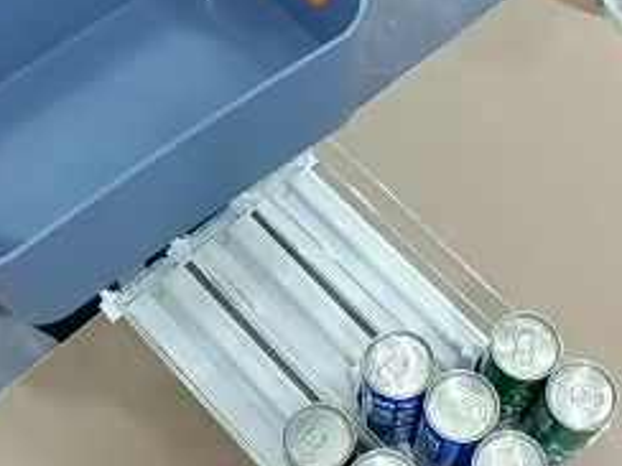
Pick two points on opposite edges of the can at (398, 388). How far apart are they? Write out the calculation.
True size ~ 4.6 cm
Edges: (360, 388), (426, 388)
Apparent size = 426 - 360 = 66 px
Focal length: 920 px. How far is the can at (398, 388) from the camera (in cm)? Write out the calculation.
Distance = focal length * true size / apparent size = 920 * 4.6 / 66 = 64.1 cm
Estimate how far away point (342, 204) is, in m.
0.84
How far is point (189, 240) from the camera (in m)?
0.81
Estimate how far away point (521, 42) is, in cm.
92.3
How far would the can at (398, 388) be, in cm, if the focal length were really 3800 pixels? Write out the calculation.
Distance = focal length * true size / apparent size = 3800 * 4.6 / 66 = 264.8 cm
